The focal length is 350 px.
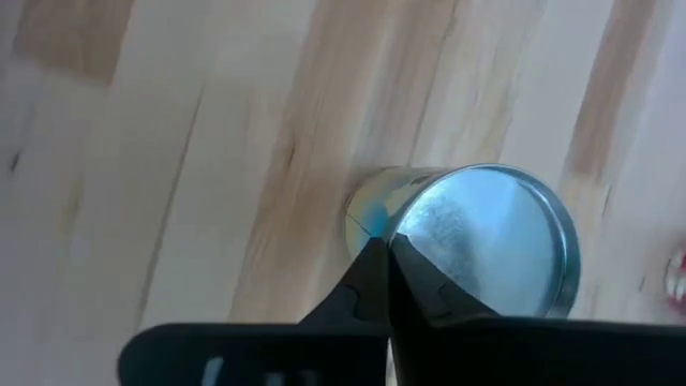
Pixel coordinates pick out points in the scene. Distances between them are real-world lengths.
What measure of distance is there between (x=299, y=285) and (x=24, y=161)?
16.0 cm

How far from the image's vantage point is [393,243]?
99 mm

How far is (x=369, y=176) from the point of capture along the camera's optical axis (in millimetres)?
206

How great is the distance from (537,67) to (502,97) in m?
0.030

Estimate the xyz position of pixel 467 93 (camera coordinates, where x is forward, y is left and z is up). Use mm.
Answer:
(210, -74, 62)

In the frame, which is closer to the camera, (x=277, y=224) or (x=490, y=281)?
(x=490, y=281)

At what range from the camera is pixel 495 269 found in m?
0.128

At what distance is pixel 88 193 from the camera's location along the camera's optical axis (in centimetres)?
18.6

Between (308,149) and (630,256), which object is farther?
(630,256)

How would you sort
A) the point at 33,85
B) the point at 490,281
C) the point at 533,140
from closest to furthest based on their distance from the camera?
1. the point at 490,281
2. the point at 33,85
3. the point at 533,140

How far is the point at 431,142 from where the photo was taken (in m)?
0.209

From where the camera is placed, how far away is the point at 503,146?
216mm

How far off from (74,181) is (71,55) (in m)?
0.066

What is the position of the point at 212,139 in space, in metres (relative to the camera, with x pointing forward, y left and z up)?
(0.192, 0.074, 0.031)

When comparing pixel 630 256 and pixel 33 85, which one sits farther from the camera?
pixel 630 256

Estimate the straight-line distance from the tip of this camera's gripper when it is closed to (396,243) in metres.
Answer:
0.012

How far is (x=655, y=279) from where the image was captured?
24.0cm

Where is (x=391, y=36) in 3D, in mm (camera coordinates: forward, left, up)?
(201, -26, 92)

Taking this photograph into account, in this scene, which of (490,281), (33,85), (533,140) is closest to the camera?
(490,281)

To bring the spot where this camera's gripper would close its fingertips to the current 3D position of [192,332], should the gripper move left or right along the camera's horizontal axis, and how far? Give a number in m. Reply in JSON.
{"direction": "left", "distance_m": 0.026}

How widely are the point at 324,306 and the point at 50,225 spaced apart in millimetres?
196

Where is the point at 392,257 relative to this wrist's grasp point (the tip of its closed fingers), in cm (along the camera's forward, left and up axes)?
(-1.9, -0.1, 0.3)

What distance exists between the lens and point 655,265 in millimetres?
239

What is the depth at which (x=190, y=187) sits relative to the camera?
0.632 ft

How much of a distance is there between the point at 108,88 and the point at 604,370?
0.225m

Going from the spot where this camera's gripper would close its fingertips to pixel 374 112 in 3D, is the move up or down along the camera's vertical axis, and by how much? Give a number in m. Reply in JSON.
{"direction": "up", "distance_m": 0.068}

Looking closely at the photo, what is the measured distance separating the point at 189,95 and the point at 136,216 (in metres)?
0.072
